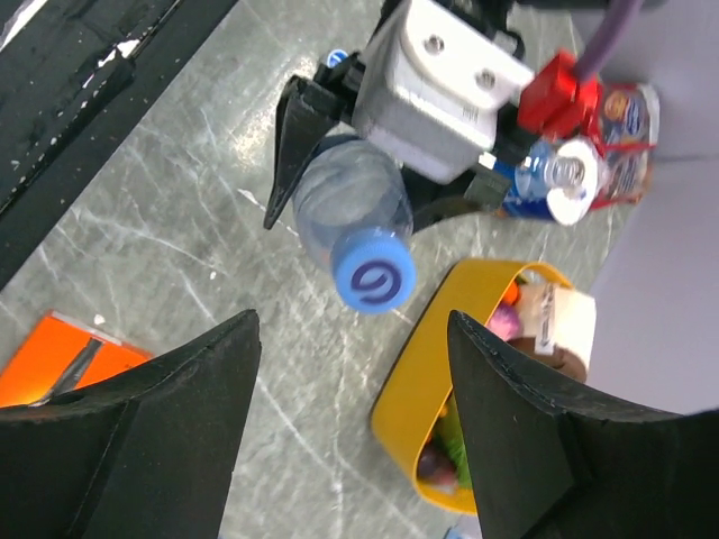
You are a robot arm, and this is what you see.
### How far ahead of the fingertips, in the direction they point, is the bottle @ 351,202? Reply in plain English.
That'd be 8 centimetres.

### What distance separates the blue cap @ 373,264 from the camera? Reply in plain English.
Depth: 16 centimetres.

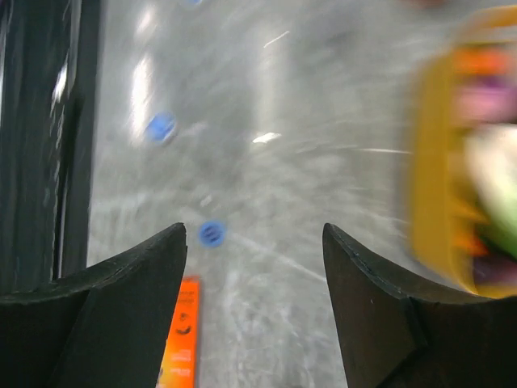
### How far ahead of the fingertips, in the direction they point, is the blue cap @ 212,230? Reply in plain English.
That'd be 13 centimetres.

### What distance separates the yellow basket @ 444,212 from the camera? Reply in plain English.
Depth: 34 centimetres.

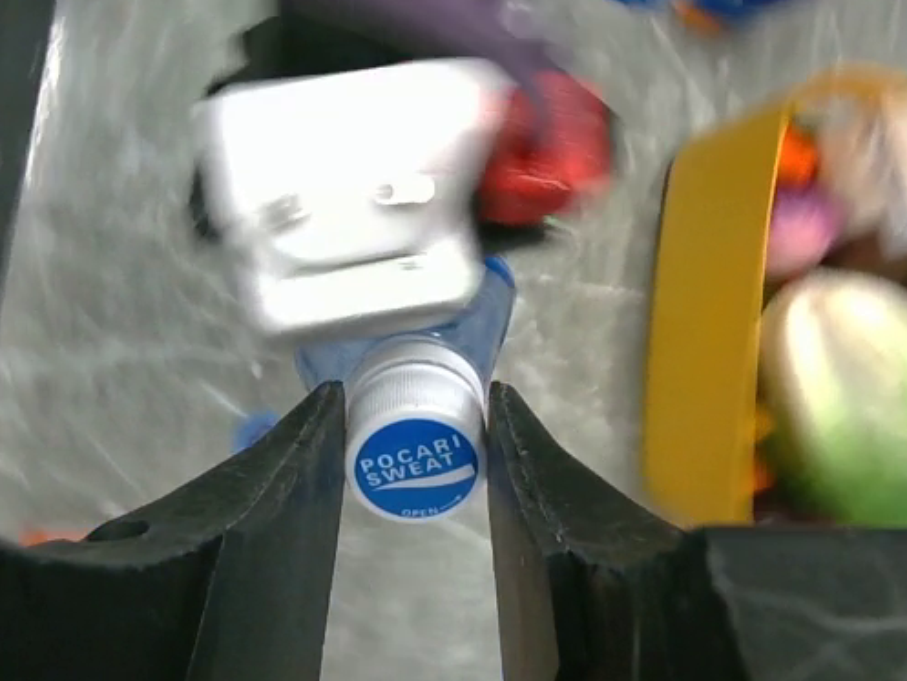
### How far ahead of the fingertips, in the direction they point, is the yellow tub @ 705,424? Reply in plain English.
That'd be 15 centimetres.

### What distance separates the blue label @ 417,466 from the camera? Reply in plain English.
Depth: 14 centimetres.

